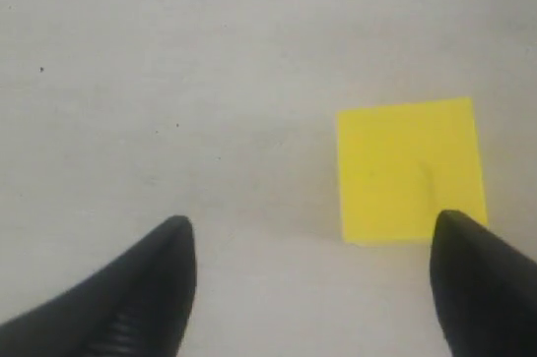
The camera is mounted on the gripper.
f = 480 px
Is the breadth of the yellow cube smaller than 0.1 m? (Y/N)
Y
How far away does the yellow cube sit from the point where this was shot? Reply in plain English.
The yellow cube is at a depth of 0.219 m.
